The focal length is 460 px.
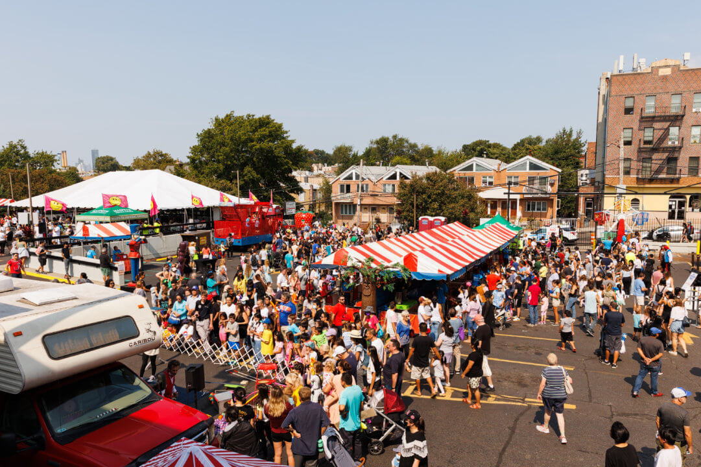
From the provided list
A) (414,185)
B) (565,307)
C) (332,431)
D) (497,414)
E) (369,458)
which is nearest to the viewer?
(332,431)

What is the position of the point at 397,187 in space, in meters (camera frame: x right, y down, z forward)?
(5.80, -5.65, 56.51)

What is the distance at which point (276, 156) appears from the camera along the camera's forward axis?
5884 cm

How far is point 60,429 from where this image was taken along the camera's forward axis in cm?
595

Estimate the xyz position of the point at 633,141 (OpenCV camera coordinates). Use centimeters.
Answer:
(3080, -996, 4987)

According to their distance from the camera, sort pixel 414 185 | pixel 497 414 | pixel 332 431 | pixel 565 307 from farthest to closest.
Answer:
1. pixel 414 185
2. pixel 565 307
3. pixel 497 414
4. pixel 332 431

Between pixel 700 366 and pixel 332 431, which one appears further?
pixel 700 366

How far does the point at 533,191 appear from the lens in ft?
178

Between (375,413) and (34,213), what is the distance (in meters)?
34.4

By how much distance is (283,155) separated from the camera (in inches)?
2343

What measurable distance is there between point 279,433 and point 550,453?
4.55m

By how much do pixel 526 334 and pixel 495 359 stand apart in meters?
2.86

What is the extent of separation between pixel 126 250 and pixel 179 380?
18.2 m

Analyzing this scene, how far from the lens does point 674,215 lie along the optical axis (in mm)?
48932

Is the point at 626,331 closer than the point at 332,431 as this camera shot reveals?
No

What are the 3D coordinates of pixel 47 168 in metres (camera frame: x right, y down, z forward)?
(-48.30, -10.27, 74.74)

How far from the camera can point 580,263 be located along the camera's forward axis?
19.1 meters

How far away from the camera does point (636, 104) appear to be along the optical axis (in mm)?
49164

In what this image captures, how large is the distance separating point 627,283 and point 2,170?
75.7m

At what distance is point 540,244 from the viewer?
30618mm

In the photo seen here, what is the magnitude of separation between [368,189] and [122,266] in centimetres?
4211

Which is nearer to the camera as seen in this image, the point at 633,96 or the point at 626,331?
the point at 626,331

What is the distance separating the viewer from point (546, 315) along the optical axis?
55.1 feet
